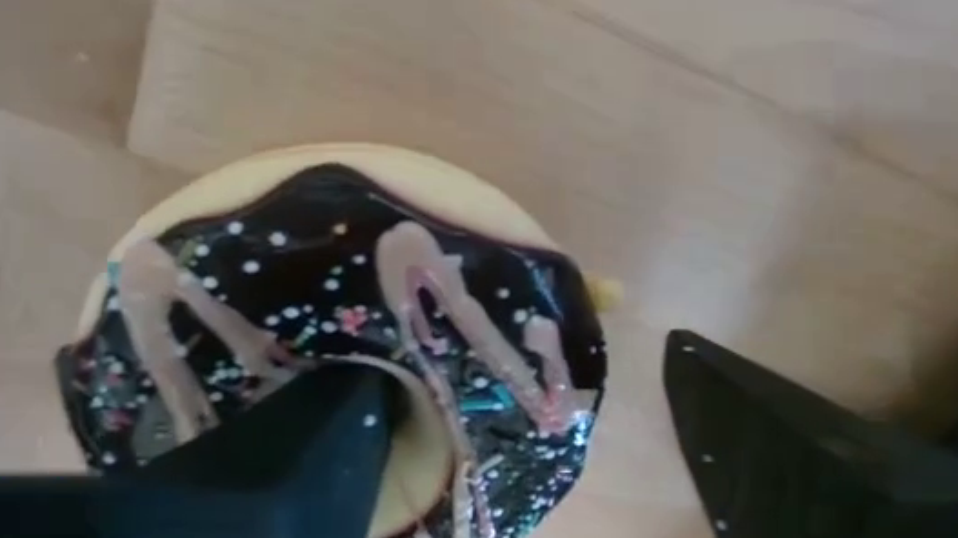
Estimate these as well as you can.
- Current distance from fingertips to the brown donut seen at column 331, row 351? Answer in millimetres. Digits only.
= 44
